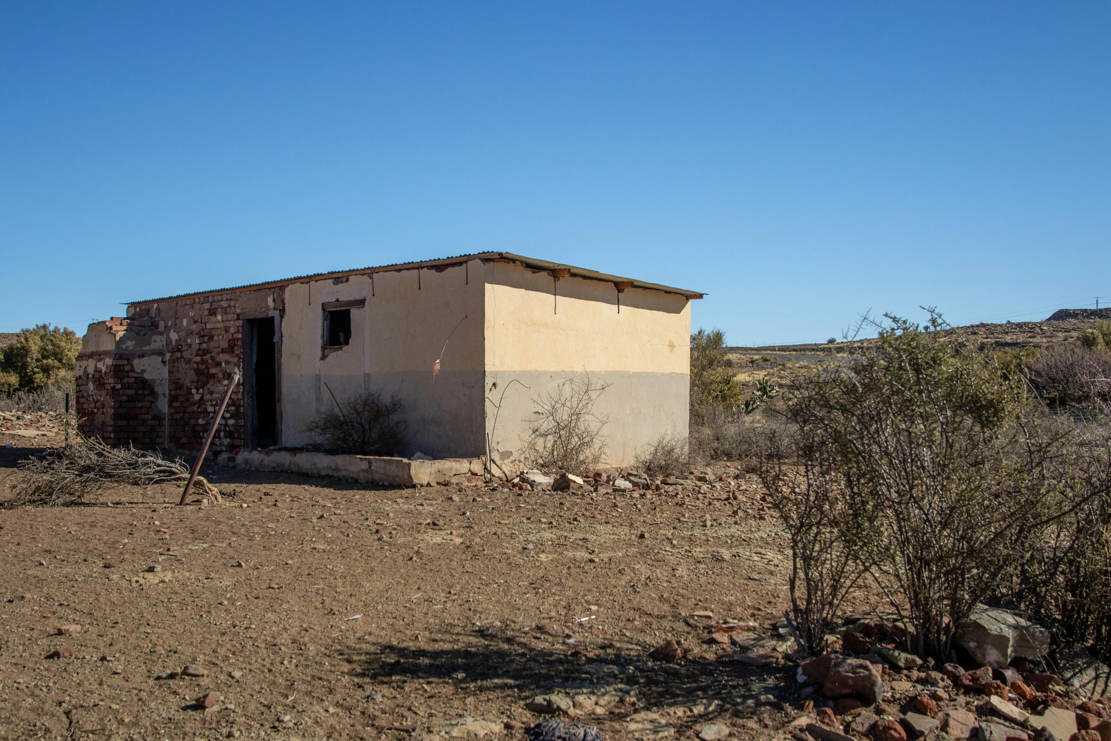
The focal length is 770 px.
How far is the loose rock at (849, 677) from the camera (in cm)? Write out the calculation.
Edges: (823, 684), (883, 684)
Actual span: about 27.5 cm
Span in pixels = 883 - 823 = 60 px
Depth = focal length * actual span / span in pixels = 770 * 27.5 / 60 = 352.9 cm
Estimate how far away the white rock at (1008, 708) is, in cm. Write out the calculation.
Edges: (988, 698), (1027, 721)
Actual span: about 20.4 cm
Span in pixels = sqrt((1027 - 988)^2 + (721 - 698)^2) = 45 px
Depth = focal length * actual span / span in pixels = 770 * 20.4 / 45 = 349.1 cm
